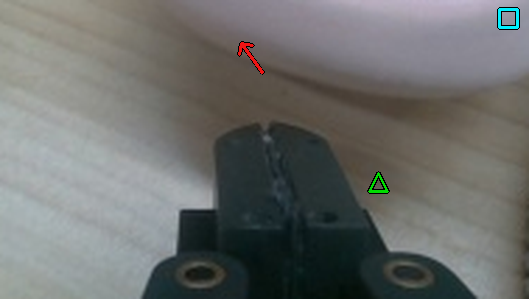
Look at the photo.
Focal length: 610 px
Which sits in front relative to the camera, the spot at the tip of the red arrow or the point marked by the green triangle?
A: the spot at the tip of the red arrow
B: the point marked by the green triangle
A
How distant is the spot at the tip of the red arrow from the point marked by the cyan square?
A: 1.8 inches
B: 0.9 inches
A
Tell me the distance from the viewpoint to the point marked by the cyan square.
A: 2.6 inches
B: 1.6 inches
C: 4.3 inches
C
